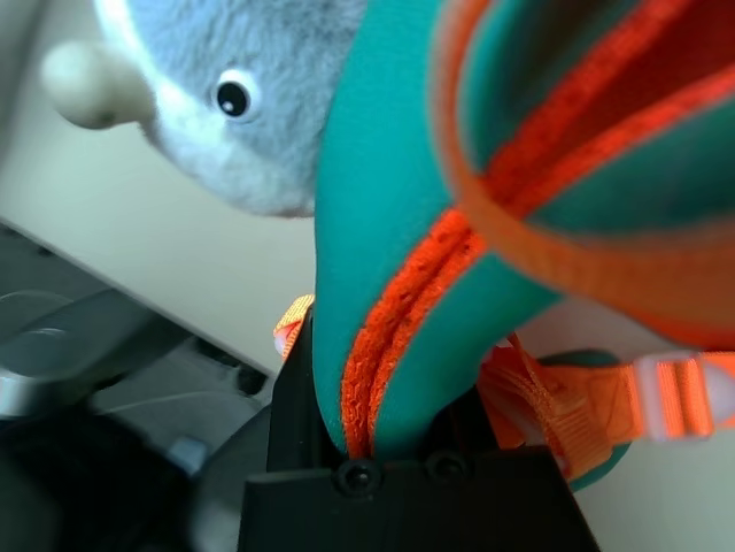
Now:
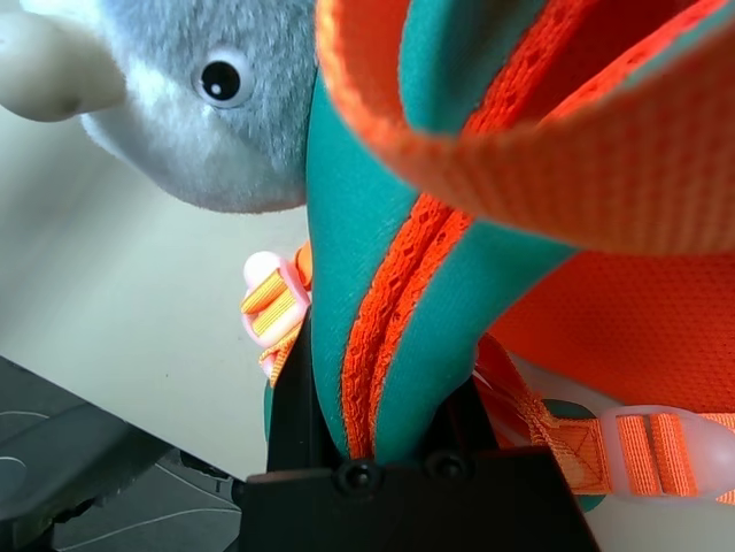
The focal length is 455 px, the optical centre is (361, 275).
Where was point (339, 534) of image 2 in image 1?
on the gripper
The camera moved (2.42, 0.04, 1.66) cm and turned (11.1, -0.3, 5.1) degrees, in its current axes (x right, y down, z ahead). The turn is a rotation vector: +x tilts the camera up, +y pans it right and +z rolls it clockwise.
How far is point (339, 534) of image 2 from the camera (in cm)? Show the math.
Match in image 1: it moves with the camera, so can't triangulate
Depth by eye ≈ 6.4 cm
